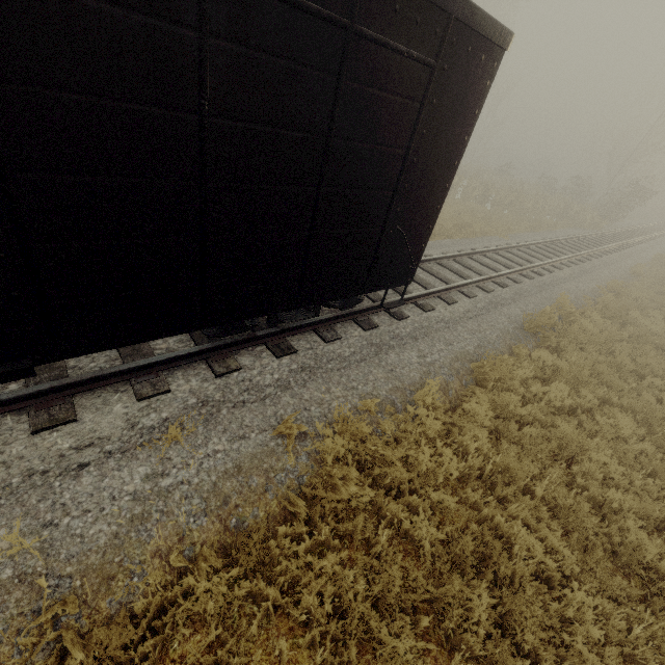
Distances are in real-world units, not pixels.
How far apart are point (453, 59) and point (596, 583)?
647cm

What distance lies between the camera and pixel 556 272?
1329cm

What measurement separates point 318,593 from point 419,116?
5566 mm

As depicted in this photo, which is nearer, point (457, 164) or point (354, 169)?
point (354, 169)

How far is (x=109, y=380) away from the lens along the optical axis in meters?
4.35

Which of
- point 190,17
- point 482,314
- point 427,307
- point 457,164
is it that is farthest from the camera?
point 482,314

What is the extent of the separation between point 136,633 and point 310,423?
107 inches

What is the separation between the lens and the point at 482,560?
163 inches

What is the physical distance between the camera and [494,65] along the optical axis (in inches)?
173

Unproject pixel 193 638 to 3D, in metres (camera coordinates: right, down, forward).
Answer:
(-1.31, 2.90, 3.15)

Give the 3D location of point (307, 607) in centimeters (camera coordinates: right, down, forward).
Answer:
(-26, 277, 335)

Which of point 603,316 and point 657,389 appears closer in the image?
point 657,389

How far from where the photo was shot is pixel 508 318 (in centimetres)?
919

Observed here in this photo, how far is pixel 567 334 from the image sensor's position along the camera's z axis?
31.1 ft

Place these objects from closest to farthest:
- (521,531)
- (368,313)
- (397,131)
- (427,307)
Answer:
(397,131)
(521,531)
(368,313)
(427,307)

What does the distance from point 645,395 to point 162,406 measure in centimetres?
1003

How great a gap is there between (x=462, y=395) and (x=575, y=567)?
121 inches

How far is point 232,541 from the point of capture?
12.3 feet

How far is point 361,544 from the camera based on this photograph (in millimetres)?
4141

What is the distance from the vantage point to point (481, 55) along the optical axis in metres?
4.17

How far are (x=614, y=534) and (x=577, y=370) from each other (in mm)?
4440

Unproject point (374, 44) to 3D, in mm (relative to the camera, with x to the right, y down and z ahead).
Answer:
(410, -2812, 3242)
